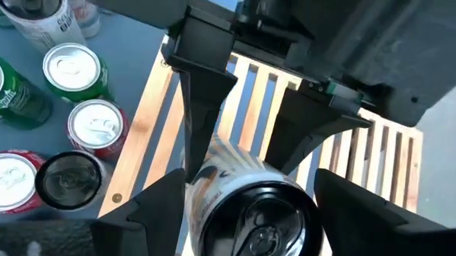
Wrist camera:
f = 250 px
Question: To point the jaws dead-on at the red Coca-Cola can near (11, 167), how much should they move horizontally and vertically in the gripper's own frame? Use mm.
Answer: Left 221 millimeters / down 52 millimeters.

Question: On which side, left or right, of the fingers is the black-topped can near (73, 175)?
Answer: Left.

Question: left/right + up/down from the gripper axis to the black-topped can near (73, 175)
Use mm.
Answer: Left 156 millimeters / down 56 millimeters.

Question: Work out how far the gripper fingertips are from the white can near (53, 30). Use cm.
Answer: Approximately 27.2 centimeters.

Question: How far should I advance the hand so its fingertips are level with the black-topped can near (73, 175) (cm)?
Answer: Approximately 10.3 centimeters.

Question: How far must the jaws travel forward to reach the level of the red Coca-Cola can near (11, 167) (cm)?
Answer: Approximately 11.2 centimeters.

